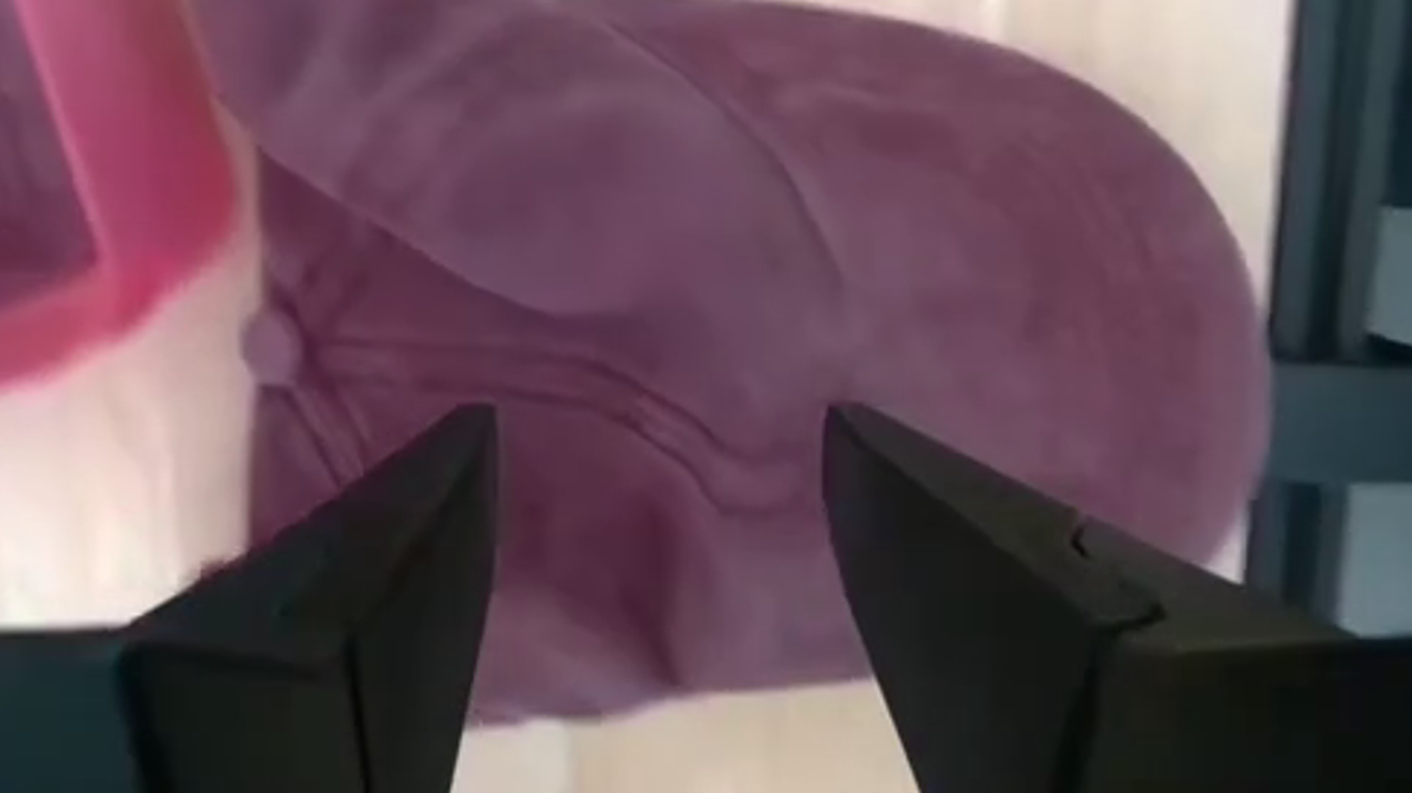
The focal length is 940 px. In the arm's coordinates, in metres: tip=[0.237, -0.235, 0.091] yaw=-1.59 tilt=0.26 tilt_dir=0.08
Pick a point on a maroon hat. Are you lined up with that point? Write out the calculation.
Maroon hat: at (748, 309)
Where the gripper would land: (647, 363)
Offset right in the image: about 0.017 m
Offset up in the image: about 0.010 m
Image right, in the arm's axes = (cos(yaw), sin(yaw)) = (cos(-1.59), sin(-1.59)) = (-0.019, -1.000)
Image up, in the arm's axes = (-sin(yaw), cos(yaw)) = (1.000, -0.019)
Move = offset right * image right + offset up * image up = 0.017 * (-0.019, -1.000) + 0.010 * (1.000, -0.019) = (0.010, -0.017) m
Goal = tip + move = (0.237, -0.235) + (0.010, -0.017) = (0.247, -0.252) m
Distance to move = sqrt(0.010^2 + (-0.017)^2) = 0.01972 m
Lined up (within 0.02 m)? 0.01972 < 0.02, so yes
